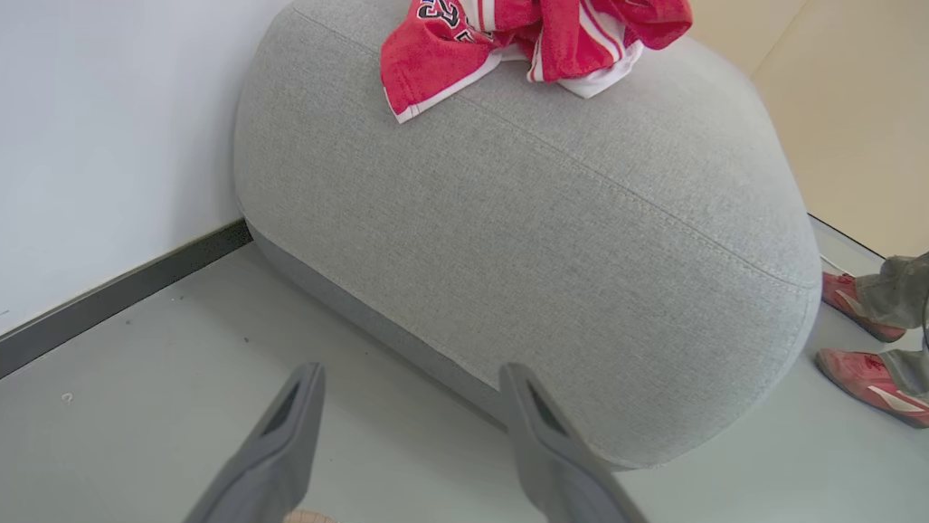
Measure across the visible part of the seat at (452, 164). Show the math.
True size ≈ 51.6 cm
Edges: (246, 73), (812, 324)
Size in pixels = √((812 − 246)² + (324 − 73)²) = 619 px
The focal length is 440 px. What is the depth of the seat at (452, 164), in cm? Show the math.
Distance = focal length × true size / size in pixels = 440 × 51.6 / 619 = 36.7 cm
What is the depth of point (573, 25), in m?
0.300
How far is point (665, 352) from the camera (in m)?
0.336
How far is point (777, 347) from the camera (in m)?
0.320
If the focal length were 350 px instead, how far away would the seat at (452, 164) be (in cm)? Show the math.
Distance = focal length × true size / size in pixels = 350 × 51.6 / 619 = 29.2 cm
